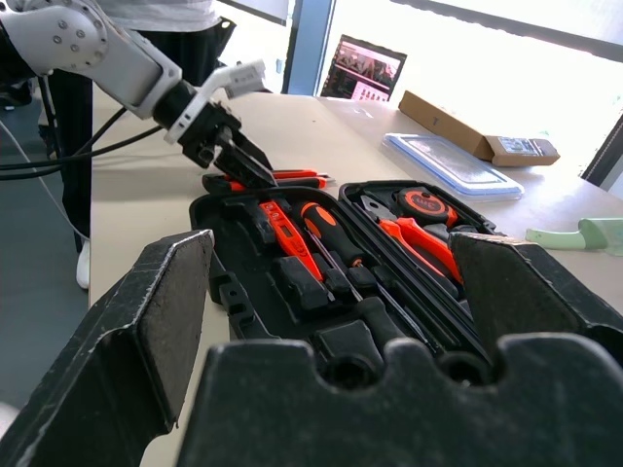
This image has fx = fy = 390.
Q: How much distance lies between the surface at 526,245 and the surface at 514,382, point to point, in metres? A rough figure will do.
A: I'd say 0.04 m.
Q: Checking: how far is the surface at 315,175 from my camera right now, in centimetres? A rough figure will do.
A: The surface at 315,175 sits about 45 cm away.
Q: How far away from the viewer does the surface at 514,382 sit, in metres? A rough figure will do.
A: Depth: 0.05 m.
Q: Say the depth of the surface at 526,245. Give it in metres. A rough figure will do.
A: Close to 0.07 m.
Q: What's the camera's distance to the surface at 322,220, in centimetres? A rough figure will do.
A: It's 34 cm away.
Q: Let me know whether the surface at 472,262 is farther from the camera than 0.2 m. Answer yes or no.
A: No
